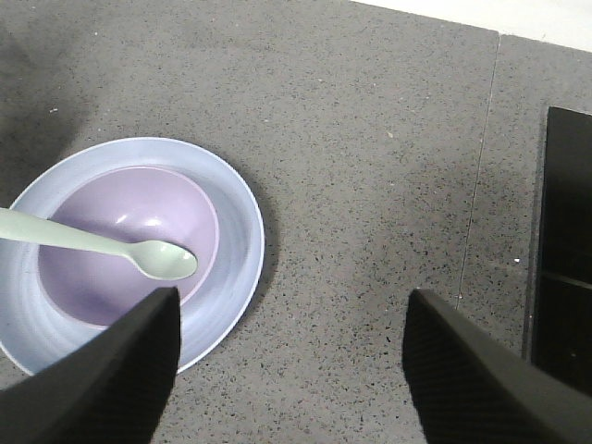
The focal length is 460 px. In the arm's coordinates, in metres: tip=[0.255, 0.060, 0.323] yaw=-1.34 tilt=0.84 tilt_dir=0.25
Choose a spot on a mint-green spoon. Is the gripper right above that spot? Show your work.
Mint-green spoon: pixel (159, 259)
Going straight down, the gripper lands at: (295, 396)
Offset right in the picture ≈ -0.112 m
Offset up in the picture ≈ 0.102 m
Picture right, in the arm's axes = (cos(yaw), sin(yaw)) = (cos(-1.34), sin(-1.34)) = (0.229, -0.973)
Picture up, in the arm's axes = (-sin(yaw), cos(yaw)) = (0.973, 0.229)
Move = offset right × picture right + offset up × picture up = -0.112 × (0.229, -0.973) + 0.102 × (0.973, 0.229) = (0.074, 0.132) m
Goal = tip + move = (0.255, 0.060) + (0.074, 0.132) = (0.329, 0.192) m
Distance to move = √(0.074² + 0.132²) = 0.151 m
Lined up (within 0.02 m)? 0.151 ≥ 0.02, so no
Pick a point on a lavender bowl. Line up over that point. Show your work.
Lavender bowl: pixel (134, 203)
Going straight down, the gripper lands at: (295, 396)
Offset right in the picture ≈ -0.140 m
Offset up in the picture ≈ 0.154 m
Picture right, in the arm's axes = (cos(yaw), sin(yaw)) = (cos(-1.34), sin(-1.34)) = (0.229, -0.973)
Picture up, in the arm's axes = (-sin(yaw), cos(yaw)) = (0.973, 0.229)
Move = offset right × picture right + offset up × picture up = -0.140 × (0.229, -0.973) + 0.154 × (0.973, 0.229) = (0.118, 0.171) m
Goal = tip + move = (0.255, 0.060) + (0.118, 0.171) = (0.373, 0.231) m
Distance to move = √(0.118² + 0.171²) = 0.208 m
Lined up before the move (within 0.02 m)? 0.208 ≥ 0.02, so no
